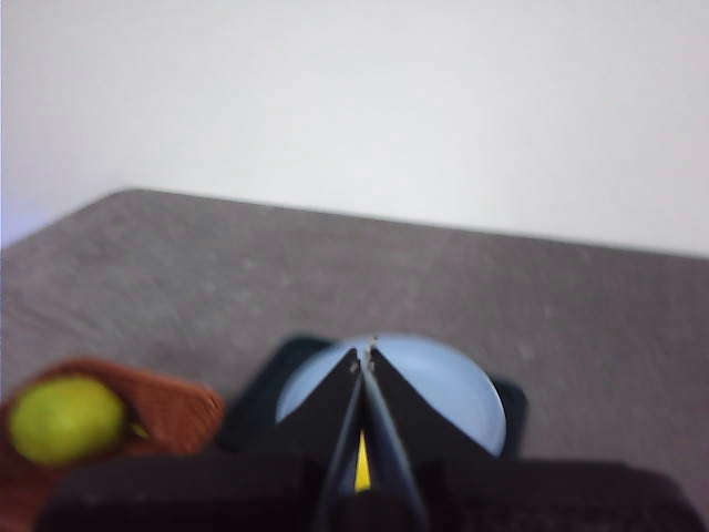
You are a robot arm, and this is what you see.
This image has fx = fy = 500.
| the point at (534, 220) depth (cm) | 75.8 |
| the point at (441, 422) z-depth (cm) | 9.1 |
| camera range gap the point at (55, 211) over the point at (527, 67) (cm) | 47.4 |
